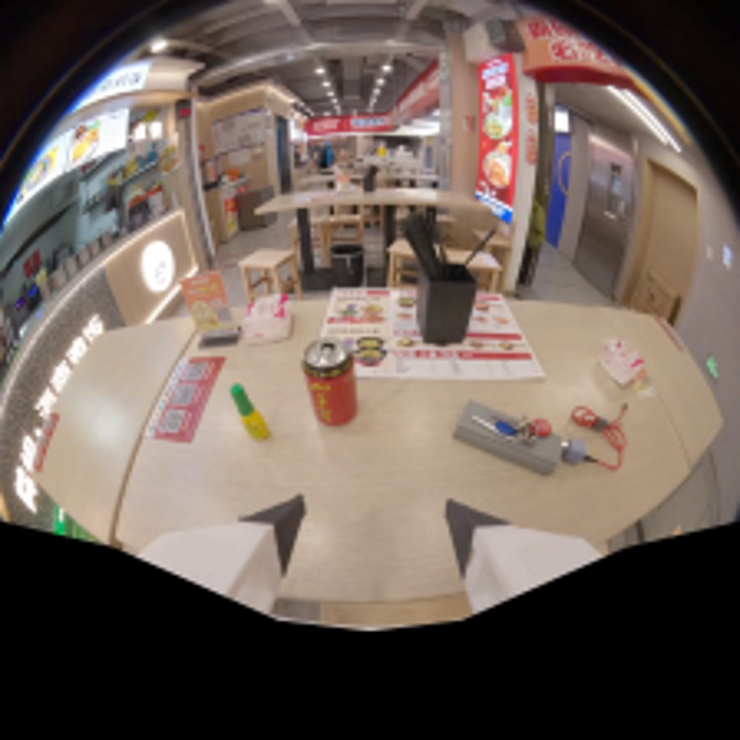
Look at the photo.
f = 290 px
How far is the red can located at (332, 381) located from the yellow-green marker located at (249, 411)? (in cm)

12 cm

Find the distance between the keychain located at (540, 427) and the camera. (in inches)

13 in

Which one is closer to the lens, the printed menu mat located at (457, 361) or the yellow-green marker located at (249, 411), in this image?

the yellow-green marker

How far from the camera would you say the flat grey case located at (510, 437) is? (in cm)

33 cm

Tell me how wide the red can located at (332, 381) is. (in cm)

6 cm

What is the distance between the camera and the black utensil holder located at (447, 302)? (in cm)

46 cm

